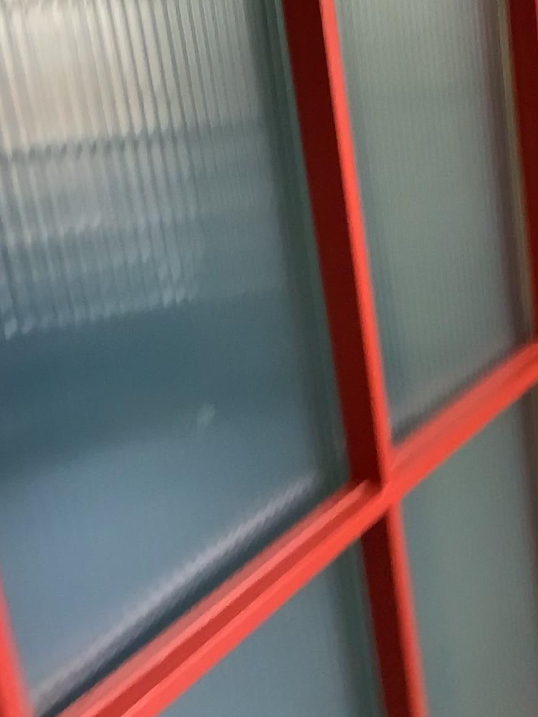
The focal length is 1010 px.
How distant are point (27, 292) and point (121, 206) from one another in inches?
4.0

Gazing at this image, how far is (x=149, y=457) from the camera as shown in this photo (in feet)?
2.37

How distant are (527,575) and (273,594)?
666mm

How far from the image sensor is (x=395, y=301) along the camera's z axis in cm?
133

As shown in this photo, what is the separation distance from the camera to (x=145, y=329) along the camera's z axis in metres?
0.72

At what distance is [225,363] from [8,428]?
202mm

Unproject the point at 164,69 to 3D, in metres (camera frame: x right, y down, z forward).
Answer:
(-0.08, -0.21, 0.71)

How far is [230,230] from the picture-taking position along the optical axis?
78cm

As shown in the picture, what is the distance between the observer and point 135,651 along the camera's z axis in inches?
27.7

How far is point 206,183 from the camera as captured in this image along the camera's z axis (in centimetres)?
76

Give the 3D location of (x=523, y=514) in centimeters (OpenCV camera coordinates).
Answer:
(32, 20, 131)

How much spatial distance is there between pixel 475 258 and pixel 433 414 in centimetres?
44

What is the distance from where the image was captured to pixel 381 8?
1.34 meters

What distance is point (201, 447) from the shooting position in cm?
77

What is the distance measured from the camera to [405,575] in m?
0.94

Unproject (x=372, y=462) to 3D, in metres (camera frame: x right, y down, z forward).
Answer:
(0.09, 0.09, 0.87)

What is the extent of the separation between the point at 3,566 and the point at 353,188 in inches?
15.8
